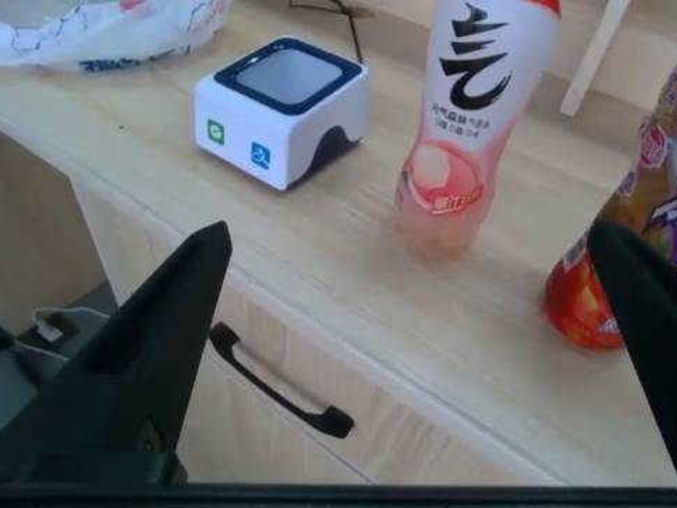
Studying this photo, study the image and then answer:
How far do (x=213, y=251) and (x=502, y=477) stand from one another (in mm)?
221

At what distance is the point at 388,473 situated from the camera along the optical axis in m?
0.34

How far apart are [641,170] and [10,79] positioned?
0.52m

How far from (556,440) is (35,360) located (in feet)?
5.03

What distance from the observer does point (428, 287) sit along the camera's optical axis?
1.011 ft

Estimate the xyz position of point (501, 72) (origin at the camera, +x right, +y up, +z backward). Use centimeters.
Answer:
(8.1, 9.0, -22.4)

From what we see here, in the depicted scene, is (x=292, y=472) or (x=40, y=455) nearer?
(x=40, y=455)

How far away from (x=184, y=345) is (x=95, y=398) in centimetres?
2.2

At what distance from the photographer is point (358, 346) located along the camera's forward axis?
27.6 centimetres

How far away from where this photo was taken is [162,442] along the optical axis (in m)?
0.09

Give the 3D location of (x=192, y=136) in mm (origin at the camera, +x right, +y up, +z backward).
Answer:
(-125, 102, -413)

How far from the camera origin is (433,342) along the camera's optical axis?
0.916ft

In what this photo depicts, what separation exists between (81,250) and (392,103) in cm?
118.9

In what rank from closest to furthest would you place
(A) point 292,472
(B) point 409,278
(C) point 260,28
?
(B) point 409,278 < (A) point 292,472 < (C) point 260,28

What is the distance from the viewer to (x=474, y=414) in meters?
0.25

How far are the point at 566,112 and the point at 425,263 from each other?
0.31 m

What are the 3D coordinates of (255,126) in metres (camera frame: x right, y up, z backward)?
(-0.058, 0.092, -0.339)

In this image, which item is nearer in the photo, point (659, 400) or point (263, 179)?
point (659, 400)

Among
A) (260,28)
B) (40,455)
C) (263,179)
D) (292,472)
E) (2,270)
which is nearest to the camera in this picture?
(40,455)

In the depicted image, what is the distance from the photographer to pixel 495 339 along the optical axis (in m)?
0.28

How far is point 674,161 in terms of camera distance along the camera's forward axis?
7.42 inches

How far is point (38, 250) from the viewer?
1289 millimetres
